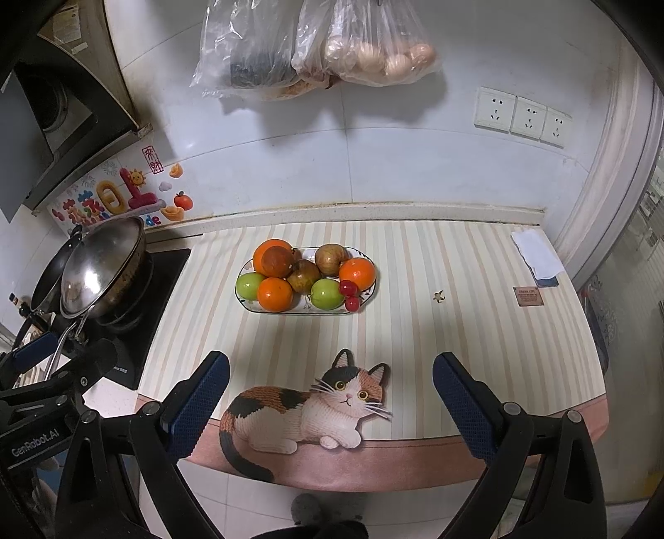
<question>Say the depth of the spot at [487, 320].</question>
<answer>About 16.2 inches</answer>
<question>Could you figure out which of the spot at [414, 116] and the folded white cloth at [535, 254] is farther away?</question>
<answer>The folded white cloth at [535, 254]</answer>
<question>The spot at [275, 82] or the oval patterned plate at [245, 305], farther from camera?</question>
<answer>The oval patterned plate at [245, 305]</answer>
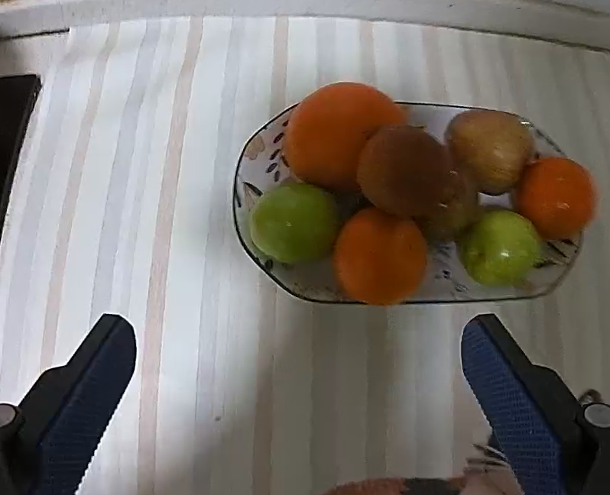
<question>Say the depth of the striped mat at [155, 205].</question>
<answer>About 13.9 inches</answer>
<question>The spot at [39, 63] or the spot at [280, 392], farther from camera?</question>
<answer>The spot at [39, 63]</answer>
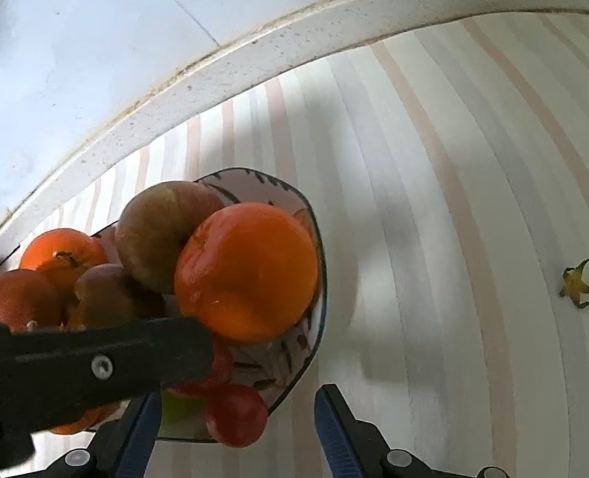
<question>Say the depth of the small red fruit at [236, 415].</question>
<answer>About 4.6 inches</answer>
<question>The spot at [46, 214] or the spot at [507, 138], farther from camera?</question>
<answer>The spot at [46, 214]</answer>
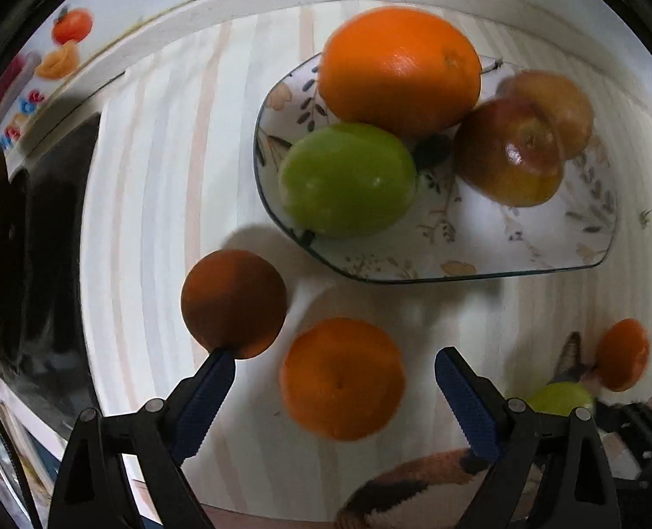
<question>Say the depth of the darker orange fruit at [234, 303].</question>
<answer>About 4.6 inches</answer>
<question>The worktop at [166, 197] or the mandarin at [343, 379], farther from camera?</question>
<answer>The worktop</answer>
